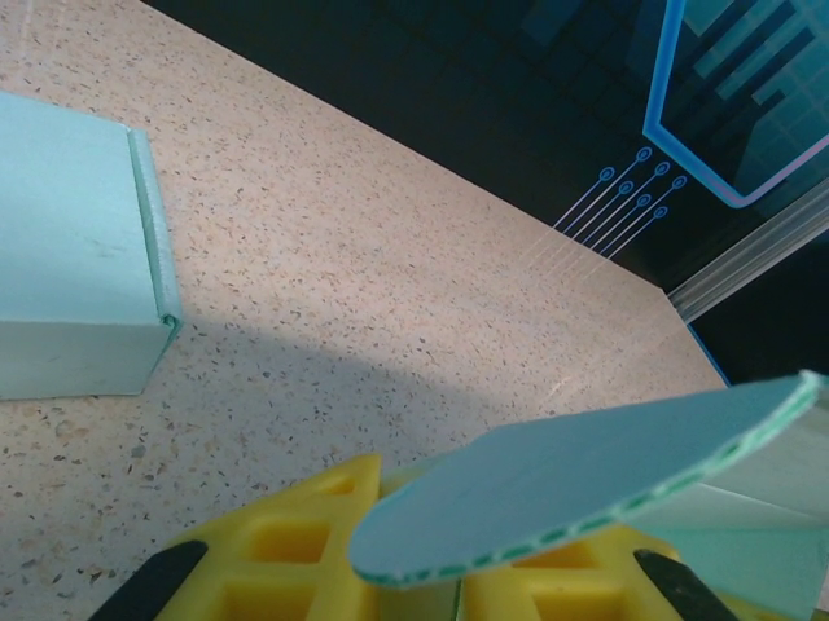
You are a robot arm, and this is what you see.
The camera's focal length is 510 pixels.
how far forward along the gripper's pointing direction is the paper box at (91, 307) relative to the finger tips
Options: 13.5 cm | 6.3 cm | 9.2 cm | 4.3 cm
6.3 cm
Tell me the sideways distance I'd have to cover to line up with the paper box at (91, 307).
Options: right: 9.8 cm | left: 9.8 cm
left: 9.8 cm
